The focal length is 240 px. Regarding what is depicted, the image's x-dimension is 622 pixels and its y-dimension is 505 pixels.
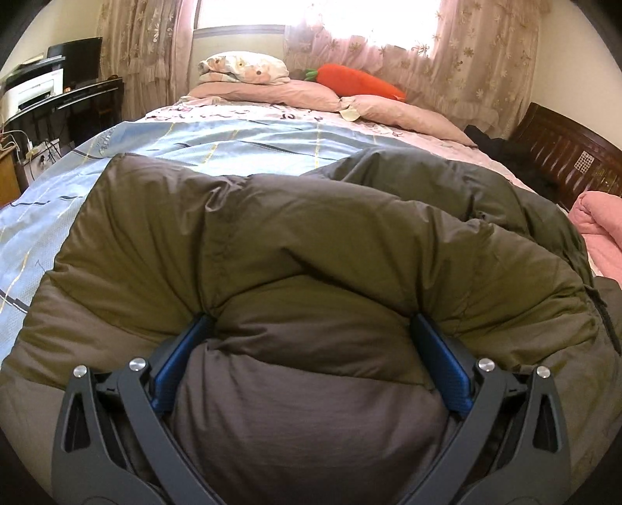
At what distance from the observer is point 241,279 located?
9.9 cm

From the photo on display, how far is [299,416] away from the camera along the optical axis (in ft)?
0.21

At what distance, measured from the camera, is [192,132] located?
38.6cm

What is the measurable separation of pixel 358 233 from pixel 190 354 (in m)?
0.09

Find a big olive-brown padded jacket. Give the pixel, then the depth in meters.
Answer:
(311, 241), 0.098 meters

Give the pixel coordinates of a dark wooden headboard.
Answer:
[564, 152]

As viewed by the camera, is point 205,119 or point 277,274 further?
point 205,119

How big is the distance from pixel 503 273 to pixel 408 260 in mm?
54

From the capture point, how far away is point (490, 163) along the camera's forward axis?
30.60 inches

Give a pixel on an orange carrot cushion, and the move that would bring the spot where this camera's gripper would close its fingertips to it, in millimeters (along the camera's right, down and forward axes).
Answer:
(358, 80), offset (235, -872, 831)

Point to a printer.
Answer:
[39, 89]

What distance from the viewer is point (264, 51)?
0.96m

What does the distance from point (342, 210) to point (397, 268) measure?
0.113ft

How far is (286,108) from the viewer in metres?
0.79

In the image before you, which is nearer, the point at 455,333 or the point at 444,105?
the point at 455,333

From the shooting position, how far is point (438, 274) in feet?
0.32

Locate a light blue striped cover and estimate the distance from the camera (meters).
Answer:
(218, 140), 0.360 meters

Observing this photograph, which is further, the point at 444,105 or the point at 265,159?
the point at 444,105

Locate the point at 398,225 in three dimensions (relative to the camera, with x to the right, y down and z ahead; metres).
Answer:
(0.038, -0.009, 0.098)

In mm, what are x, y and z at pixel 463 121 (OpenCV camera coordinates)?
(946, -783, 1100)

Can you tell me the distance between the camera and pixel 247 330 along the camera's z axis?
9.0 cm

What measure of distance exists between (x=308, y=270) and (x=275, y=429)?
6.3 centimetres
